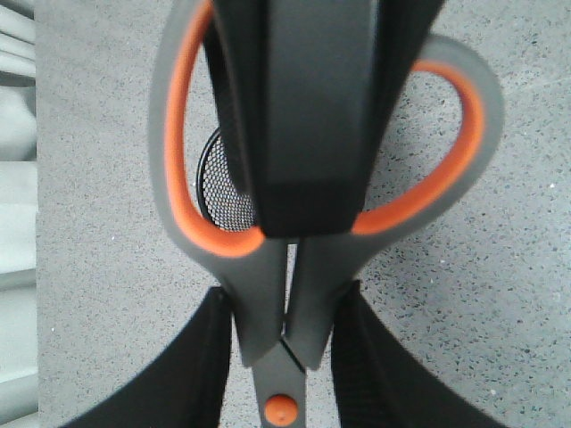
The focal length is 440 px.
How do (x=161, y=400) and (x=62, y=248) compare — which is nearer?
(x=161, y=400)

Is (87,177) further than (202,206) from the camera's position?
Yes

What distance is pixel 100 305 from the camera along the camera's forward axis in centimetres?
45.0

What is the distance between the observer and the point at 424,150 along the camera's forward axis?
1.046 feet

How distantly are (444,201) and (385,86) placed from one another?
46mm

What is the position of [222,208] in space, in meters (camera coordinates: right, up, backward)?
(-0.042, -0.008, -0.291)

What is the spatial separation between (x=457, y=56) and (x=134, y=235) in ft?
1.357

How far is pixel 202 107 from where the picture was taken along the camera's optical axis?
0.418 metres

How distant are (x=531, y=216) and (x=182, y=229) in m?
0.257

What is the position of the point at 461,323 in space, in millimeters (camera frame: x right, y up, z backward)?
(117, -85, -296)

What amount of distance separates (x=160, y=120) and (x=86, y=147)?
0.436m

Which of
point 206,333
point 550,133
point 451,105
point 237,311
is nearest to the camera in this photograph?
point 206,333

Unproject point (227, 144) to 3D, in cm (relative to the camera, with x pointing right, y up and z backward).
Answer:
(-1.3, 1.2, -10.0)

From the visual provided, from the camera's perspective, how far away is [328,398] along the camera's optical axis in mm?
333

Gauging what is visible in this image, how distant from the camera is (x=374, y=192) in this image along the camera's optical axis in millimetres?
332

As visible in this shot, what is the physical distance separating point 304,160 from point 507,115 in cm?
27.4

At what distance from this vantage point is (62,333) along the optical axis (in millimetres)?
470

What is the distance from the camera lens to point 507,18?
0.991ft

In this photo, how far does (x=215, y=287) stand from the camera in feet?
0.369

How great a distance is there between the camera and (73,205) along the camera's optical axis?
1.589ft

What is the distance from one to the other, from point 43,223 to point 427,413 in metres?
0.530

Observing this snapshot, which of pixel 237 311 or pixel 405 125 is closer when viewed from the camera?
pixel 237 311

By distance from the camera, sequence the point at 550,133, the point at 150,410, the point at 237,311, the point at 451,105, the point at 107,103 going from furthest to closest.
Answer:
the point at 107,103, the point at 451,105, the point at 550,133, the point at 237,311, the point at 150,410
